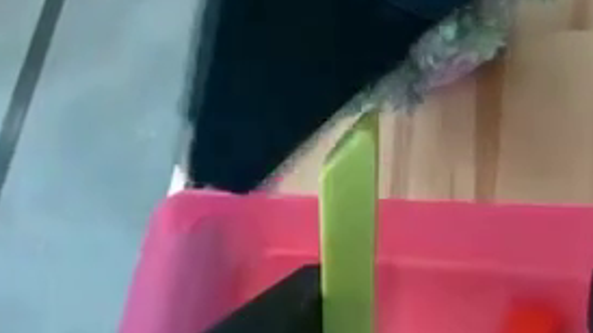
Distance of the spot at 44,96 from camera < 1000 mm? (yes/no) No
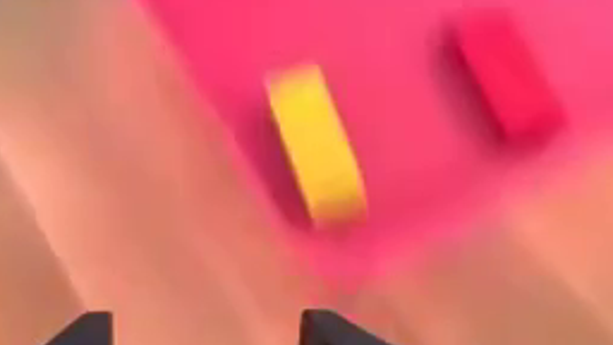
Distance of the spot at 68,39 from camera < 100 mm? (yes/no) No
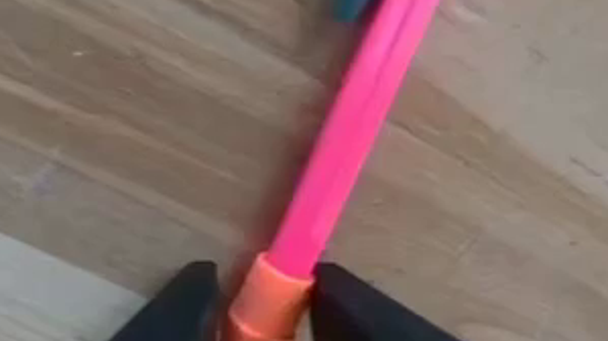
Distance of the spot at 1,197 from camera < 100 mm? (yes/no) Yes
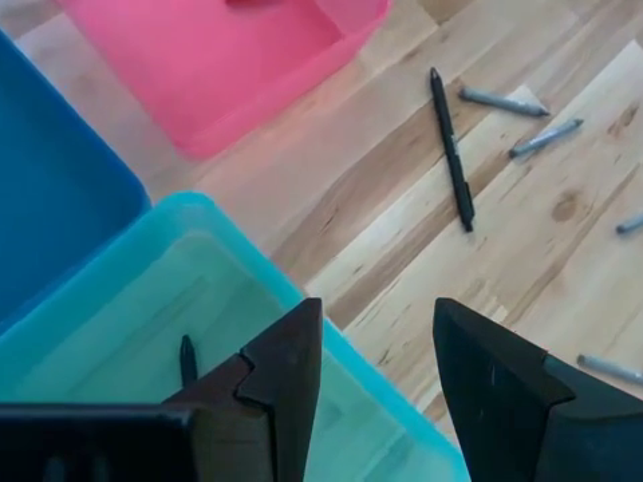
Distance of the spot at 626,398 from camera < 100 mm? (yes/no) Yes
